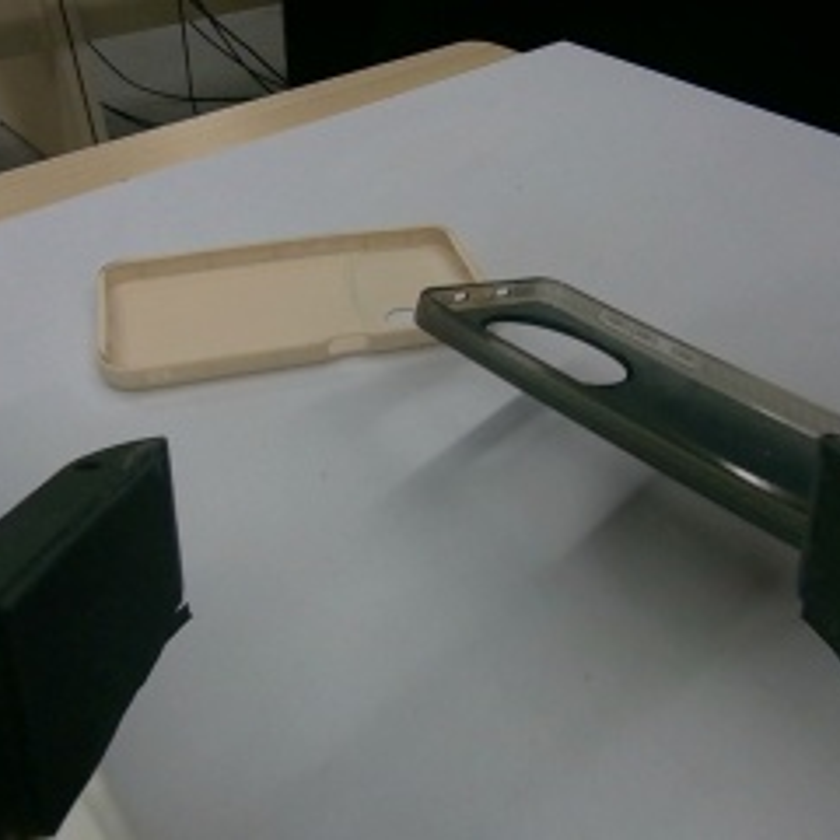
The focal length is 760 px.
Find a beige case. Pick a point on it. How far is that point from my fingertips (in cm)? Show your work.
Where the fingertips would meet: pixel (494, 471), depth ~ 11.4 cm
Beige case: pixel (292, 302), depth ~ 34.4 cm
Ahead = object depth - fingertip depth = 34.4 - 11.4 = 23.0 cm
Right of the fingertips ~ -7.2 cm
Down from the fingertips ~ -6.1 cm
Straight-line distance = sqrt(ahead**2 + right**2 + down**2) = sqrt(23.0**2 + (-7.2)**2 + (-6.1)**2) = 24.9 cm
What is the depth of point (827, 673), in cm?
22.6
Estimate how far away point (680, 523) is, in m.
0.26
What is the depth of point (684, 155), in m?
0.48
